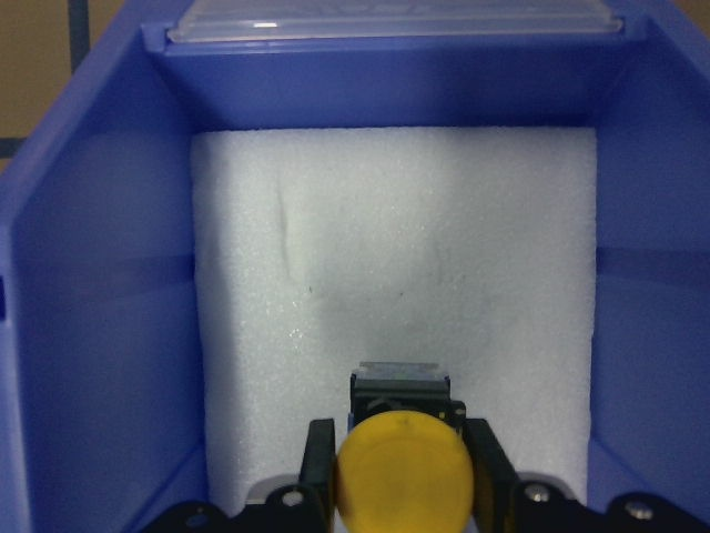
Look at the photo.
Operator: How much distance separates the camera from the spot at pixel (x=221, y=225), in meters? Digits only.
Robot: 0.222
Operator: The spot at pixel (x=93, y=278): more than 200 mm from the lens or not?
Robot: no
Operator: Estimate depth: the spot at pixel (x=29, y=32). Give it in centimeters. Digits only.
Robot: 24.6
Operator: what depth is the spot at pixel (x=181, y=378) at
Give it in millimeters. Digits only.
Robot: 207
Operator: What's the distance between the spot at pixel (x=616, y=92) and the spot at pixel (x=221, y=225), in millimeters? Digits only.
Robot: 167
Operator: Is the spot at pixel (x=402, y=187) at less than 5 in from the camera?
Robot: no
